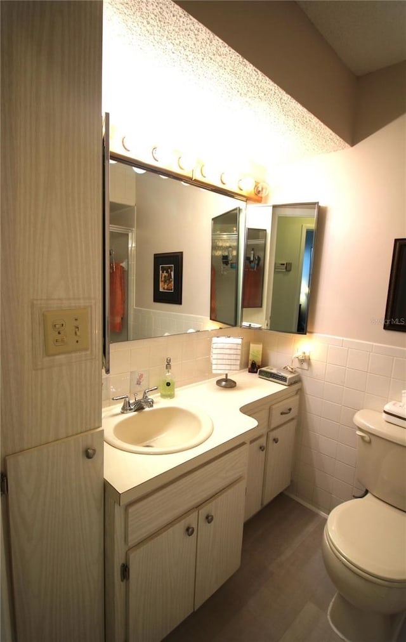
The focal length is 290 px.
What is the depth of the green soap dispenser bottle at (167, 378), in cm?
152.1
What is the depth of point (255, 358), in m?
2.07
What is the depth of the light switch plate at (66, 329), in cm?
78.9
